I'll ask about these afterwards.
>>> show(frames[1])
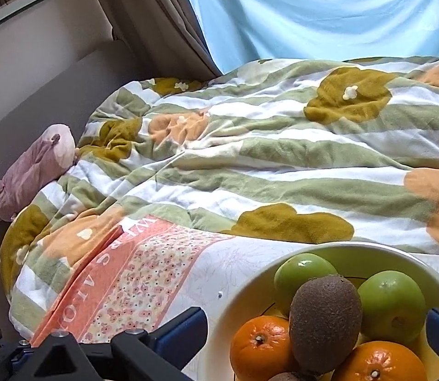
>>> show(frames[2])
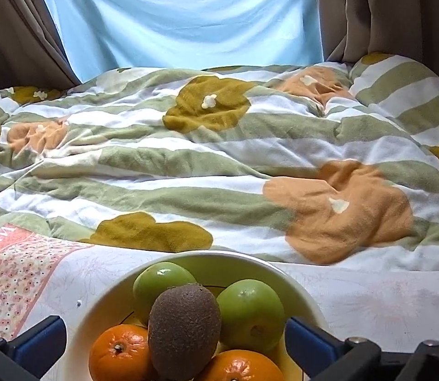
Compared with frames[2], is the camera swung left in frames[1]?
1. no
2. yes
2
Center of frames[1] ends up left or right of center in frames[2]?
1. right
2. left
2
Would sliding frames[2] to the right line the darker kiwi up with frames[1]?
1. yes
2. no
1
